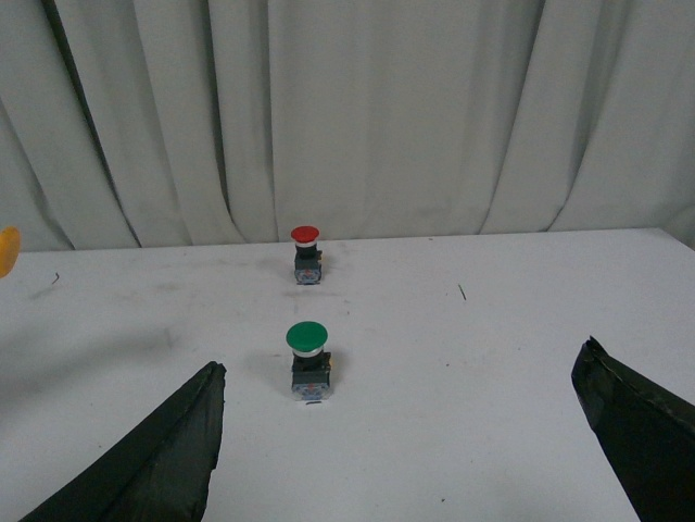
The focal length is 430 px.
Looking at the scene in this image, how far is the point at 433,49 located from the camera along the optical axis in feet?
1.761

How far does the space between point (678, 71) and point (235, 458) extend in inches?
27.77

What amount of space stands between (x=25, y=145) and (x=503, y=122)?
2.184 ft

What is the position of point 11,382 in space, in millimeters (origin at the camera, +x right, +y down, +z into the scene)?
(-362, 124, 459)

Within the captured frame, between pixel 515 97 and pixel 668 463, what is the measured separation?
599 mm

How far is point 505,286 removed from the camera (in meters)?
0.589

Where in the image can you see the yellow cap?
(7, 251)

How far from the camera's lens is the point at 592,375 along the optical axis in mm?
95

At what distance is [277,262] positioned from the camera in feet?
2.154

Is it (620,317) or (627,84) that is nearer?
(620,317)

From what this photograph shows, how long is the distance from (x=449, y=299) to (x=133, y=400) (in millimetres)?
385

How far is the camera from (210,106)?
0.577 meters

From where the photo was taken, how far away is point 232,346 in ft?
1.636

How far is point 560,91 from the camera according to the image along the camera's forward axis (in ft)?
1.871

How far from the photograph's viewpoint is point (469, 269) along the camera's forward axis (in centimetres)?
62.9

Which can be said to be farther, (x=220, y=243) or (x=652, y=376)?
(x=220, y=243)

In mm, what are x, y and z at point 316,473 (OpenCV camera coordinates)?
(-27, 174, 361)

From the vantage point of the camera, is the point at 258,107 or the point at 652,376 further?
the point at 258,107
